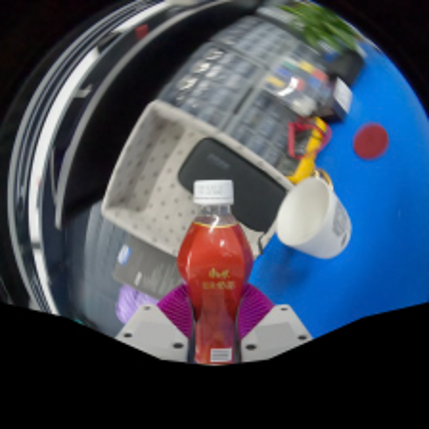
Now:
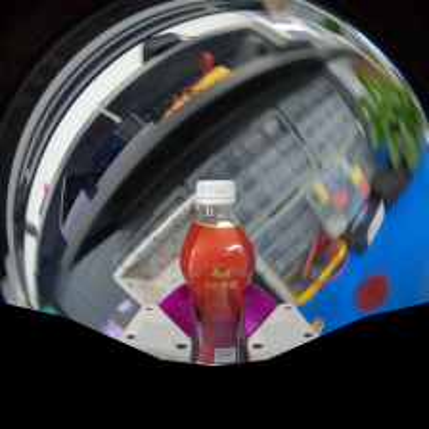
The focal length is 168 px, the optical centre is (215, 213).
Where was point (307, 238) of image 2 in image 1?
[283, 128]
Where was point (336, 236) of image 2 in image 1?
[308, 114]
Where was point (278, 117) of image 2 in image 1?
[214, 46]
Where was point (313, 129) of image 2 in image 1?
[250, 46]
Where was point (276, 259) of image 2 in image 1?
[260, 153]
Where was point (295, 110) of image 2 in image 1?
[229, 38]
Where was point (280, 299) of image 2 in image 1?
[275, 183]
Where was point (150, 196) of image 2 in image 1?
hidden
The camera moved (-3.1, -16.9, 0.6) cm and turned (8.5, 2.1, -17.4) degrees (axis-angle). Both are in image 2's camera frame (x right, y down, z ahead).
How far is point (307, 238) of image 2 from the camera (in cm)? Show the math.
Same point in image 1: (283, 128)
Lens distortion: too large to triangulate
Depth ≈ 38.8 cm
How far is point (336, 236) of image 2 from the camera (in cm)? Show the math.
Same point in image 1: (308, 114)
Lens distortion: too large to triangulate
Depth ≈ 32.1 cm
